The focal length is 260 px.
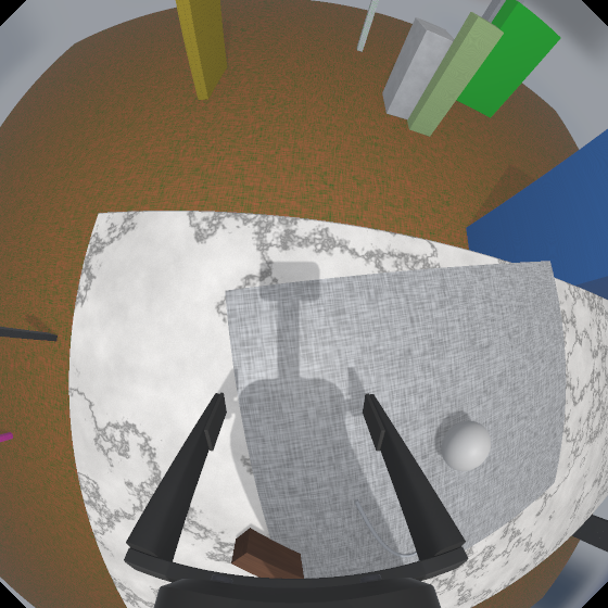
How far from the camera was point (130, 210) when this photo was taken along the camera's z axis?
3.289ft

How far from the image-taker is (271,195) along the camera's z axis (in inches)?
42.47

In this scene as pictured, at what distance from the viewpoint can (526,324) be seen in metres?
0.204

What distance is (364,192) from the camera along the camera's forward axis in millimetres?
1131

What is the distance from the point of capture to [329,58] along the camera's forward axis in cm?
134.7

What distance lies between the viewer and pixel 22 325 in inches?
32.61

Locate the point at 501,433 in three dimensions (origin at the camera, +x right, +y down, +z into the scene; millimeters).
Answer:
(200, 132, 182)

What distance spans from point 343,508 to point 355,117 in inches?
66.32

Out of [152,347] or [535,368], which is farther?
[535,368]

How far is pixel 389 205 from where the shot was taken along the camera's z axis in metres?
1.134

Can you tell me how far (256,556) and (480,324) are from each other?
26.7 centimetres

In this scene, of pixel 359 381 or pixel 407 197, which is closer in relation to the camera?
pixel 359 381

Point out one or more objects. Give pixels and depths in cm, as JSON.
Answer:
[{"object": "block", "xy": [266, 557], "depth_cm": 12.3}, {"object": "ball", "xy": [466, 445], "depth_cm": 14.1}]

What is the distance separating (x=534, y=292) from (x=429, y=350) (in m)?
0.176

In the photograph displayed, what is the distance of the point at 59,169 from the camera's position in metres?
0.992

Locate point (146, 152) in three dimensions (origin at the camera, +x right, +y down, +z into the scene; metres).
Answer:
(-0.880, -0.844, 1.061)

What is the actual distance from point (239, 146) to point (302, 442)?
1.352m

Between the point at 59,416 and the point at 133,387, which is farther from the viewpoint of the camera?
the point at 59,416
